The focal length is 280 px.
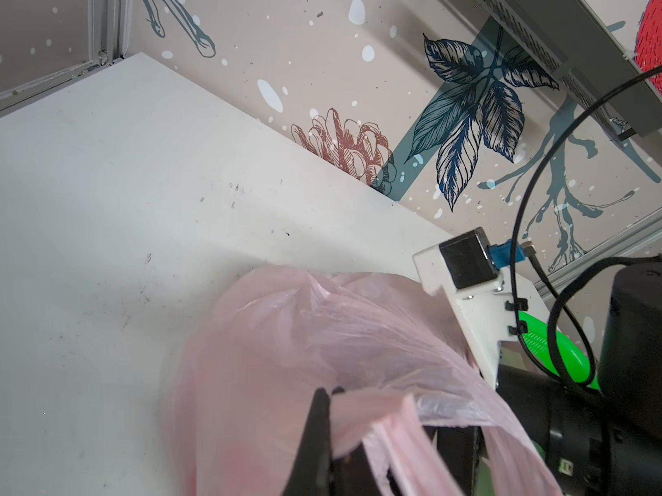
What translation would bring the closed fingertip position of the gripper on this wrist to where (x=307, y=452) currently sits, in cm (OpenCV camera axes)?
(-0.4, -0.3, -2.7)

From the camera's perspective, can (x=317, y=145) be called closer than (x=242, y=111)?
No

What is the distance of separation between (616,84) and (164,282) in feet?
2.001

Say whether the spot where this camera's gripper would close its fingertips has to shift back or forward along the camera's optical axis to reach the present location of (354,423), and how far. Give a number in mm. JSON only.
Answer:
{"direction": "back", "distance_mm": 19}

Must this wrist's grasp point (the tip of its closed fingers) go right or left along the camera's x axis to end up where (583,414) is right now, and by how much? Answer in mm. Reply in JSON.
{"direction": "right", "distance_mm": 142}

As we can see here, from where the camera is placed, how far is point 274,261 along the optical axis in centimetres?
36.8

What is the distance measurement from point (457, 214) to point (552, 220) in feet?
0.820

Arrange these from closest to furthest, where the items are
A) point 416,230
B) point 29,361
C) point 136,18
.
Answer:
point 29,361 → point 136,18 → point 416,230

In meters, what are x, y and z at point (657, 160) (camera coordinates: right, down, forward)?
(0.725, -0.180, 0.623)

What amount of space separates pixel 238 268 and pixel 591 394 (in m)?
0.314

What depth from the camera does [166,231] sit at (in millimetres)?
311

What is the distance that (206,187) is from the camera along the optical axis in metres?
0.381

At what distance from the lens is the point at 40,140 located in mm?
293

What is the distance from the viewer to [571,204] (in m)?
0.704

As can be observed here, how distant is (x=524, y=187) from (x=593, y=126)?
6.34 inches

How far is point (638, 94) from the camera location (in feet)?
1.268

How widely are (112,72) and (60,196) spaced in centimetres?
25.7

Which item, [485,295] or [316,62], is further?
[316,62]

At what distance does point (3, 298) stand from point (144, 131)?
256mm

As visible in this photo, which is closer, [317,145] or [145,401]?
[145,401]

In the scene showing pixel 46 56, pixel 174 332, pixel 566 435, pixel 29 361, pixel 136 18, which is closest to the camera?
pixel 566 435

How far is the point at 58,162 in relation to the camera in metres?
0.291

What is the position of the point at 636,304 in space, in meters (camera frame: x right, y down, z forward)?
(0.135, 0.023, 0.126)

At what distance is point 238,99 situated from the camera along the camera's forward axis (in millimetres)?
550

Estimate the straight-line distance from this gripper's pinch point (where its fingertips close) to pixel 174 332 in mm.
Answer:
215

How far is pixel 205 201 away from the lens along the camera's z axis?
1.205 feet

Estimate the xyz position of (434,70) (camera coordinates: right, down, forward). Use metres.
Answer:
(0.195, -0.313, 0.523)
